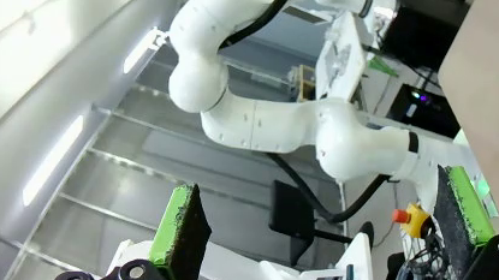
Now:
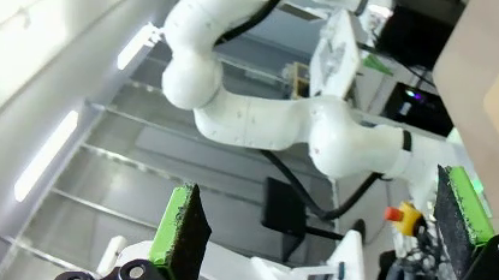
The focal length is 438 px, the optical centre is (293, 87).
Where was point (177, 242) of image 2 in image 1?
on the gripper
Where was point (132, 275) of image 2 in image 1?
on the gripper
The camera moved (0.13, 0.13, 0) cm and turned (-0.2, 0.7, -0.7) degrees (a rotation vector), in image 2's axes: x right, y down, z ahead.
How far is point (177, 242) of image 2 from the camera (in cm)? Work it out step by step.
In image 1: it moves with the camera, so can't triangulate
Depth ~ 12.2 cm
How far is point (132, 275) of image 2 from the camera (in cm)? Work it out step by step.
In image 1: it moves with the camera, so can't triangulate
Depth ~ 9.8 cm
